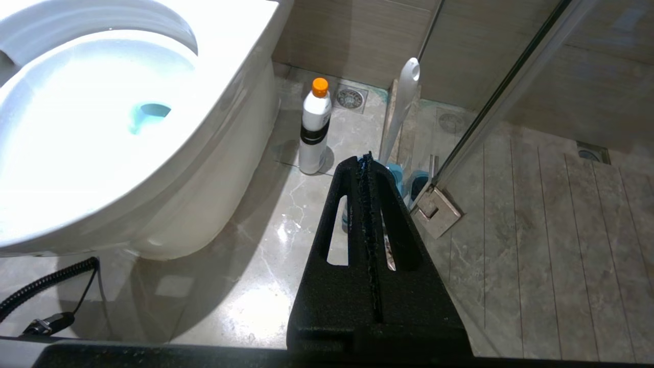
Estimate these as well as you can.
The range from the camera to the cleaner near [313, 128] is 70 centimeters.
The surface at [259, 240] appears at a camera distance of 76 centimeters.
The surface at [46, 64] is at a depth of 51 centimeters.
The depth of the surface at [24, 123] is 49 centimeters.
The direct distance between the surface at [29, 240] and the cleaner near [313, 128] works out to 49 centimeters.
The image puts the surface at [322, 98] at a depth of 66 centimeters.
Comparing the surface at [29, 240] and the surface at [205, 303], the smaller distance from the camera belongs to the surface at [29, 240].
